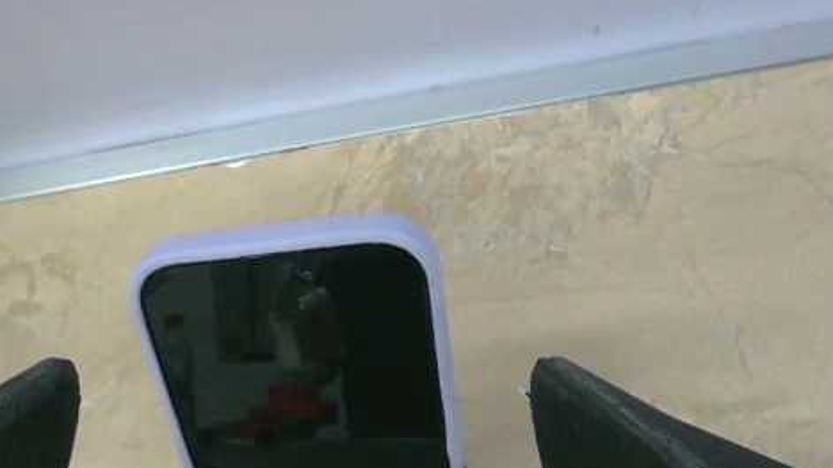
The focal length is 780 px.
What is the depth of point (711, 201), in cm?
34.6
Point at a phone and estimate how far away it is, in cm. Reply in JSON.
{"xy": [294, 330], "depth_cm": 18.4}
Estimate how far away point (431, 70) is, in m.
0.400
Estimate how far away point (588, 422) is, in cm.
12.1
